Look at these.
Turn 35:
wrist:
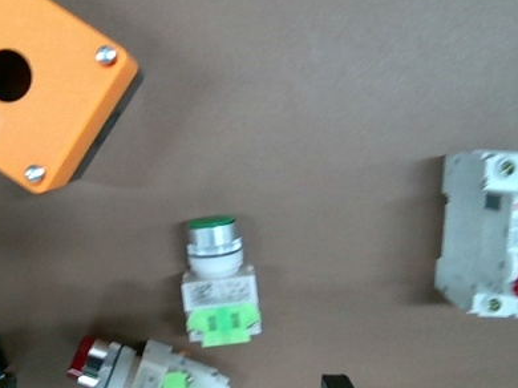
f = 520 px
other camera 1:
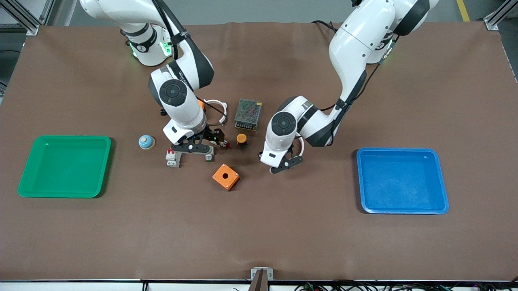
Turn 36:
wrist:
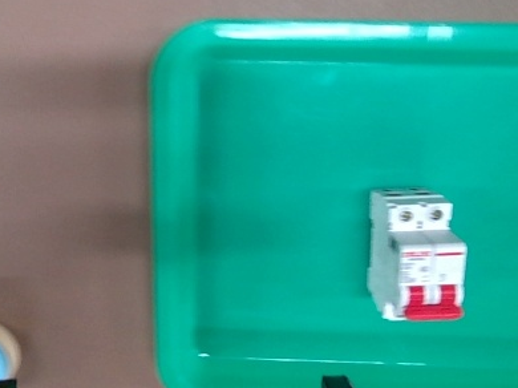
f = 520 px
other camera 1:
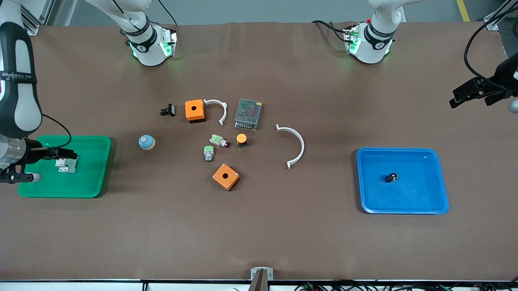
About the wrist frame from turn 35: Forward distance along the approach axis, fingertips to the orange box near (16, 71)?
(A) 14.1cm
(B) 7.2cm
B
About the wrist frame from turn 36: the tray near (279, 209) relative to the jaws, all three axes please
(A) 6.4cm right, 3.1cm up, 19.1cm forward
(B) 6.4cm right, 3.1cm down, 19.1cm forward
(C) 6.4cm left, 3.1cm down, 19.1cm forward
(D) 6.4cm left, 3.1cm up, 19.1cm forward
A
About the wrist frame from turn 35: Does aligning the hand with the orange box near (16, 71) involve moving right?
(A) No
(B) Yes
A
